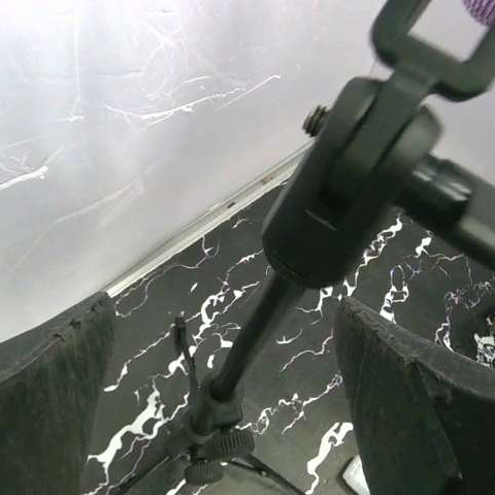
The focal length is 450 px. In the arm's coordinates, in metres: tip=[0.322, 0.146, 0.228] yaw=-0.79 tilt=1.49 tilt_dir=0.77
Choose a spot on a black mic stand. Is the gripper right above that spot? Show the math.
Black mic stand: pixel (370, 170)
Spot straight below the gripper: (176, 443)
Offset right in the picture ~ 0.011 m
Offset up in the picture ~ -0.019 m (measured in the arm's xy plane; from this camera angle, the point appears above the landing spot)
Picture right, in the arm's axes = (cos(yaw), sin(yaw)) = (cos(-0.79), sin(-0.79)) = (0.704, -0.710)
Picture up, in the arm's axes = (-sin(yaw), cos(yaw)) = (0.710, 0.704)
Move = offset right * picture right + offset up * picture up = 0.011 * (0.704, -0.710) + (-0.019) * (0.710, 0.704) = (-0.006, -0.021) m
New position = tip + move = (0.322, 0.146) + (-0.006, -0.021) = (0.316, 0.125) m
Distance to move = sqrt((-0.006)**2 + (-0.021)**2) = 0.022 m
Lined up (within 0.02 m)? 0.022 >= 0.02, so no
